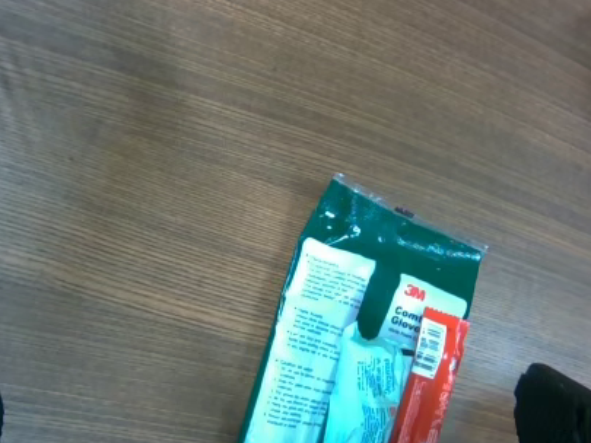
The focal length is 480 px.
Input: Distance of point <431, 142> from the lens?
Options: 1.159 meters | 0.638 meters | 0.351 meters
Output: 0.351 meters
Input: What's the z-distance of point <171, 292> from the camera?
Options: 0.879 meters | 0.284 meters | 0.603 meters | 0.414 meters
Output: 0.284 meters
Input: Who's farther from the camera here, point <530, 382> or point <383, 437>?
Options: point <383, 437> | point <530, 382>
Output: point <383, 437>
